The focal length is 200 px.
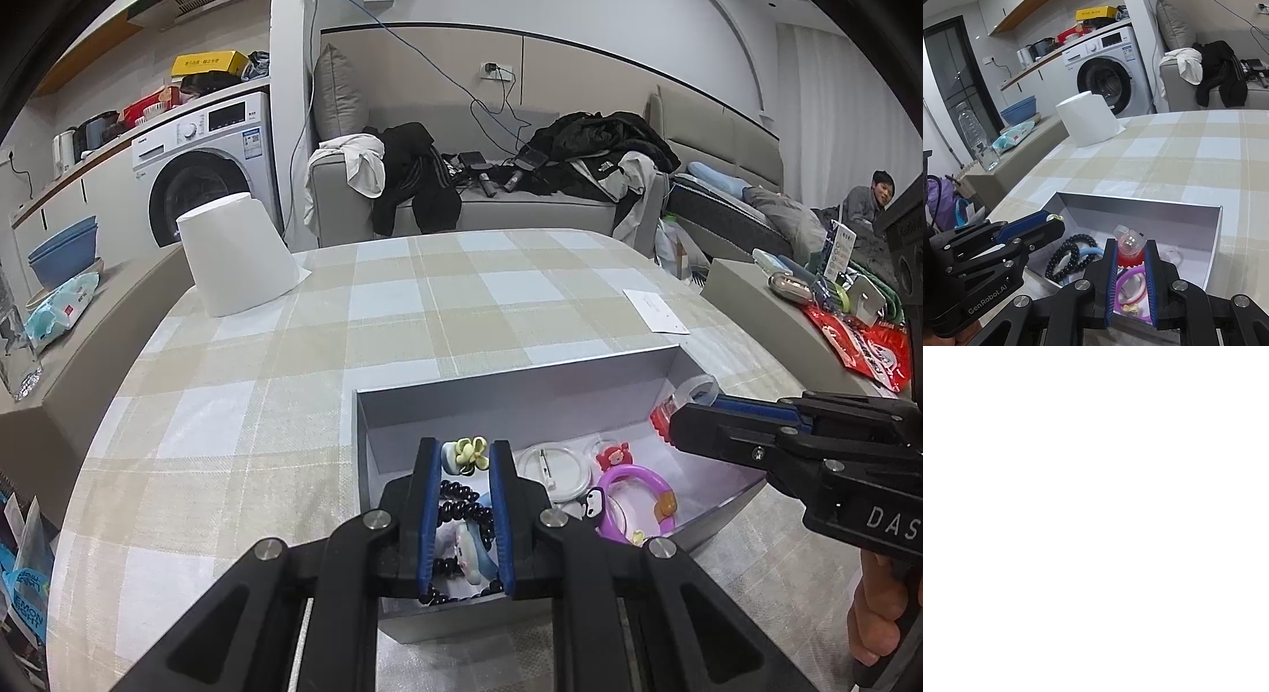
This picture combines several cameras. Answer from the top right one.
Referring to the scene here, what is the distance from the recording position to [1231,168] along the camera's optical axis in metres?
0.244

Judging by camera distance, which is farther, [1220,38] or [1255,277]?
[1220,38]

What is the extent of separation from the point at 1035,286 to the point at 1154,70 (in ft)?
4.502

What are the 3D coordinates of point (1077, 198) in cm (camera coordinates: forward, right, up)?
(22.0, -2.1, -2.7)

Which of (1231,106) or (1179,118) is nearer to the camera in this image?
(1179,118)

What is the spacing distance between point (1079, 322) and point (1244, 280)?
0.502 feet

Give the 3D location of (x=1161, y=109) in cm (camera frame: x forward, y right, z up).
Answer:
(132.6, 44.7, 45.7)

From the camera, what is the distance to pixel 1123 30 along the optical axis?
3.623ft

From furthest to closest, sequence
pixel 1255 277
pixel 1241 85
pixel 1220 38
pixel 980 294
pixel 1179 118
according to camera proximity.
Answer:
pixel 1220 38, pixel 1241 85, pixel 1179 118, pixel 1255 277, pixel 980 294

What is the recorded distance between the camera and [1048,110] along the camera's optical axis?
197.4cm

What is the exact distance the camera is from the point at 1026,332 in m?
0.052

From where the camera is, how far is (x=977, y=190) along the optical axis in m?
0.689

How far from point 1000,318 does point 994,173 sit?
1.658ft

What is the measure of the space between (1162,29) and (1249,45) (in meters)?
0.666

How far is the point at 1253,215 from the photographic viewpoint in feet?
0.552

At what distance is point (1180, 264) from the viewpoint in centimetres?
16.5

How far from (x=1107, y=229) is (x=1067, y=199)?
0.058 metres

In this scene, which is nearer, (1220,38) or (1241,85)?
(1241,85)

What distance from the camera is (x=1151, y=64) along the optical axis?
3.898 feet

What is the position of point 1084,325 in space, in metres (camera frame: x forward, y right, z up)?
(0.061, -0.007, -0.057)

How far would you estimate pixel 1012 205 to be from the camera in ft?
1.323

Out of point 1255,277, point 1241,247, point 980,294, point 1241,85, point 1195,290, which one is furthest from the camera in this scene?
point 1241,85

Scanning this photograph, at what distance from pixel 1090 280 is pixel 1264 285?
0.504 feet
